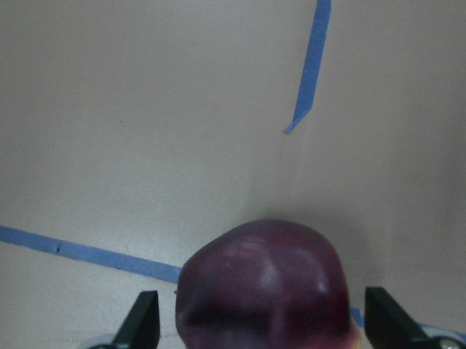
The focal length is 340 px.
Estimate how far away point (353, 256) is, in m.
0.198
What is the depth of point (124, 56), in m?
0.226
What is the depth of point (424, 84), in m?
0.201
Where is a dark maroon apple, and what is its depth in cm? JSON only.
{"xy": [263, 287], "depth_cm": 15.2}
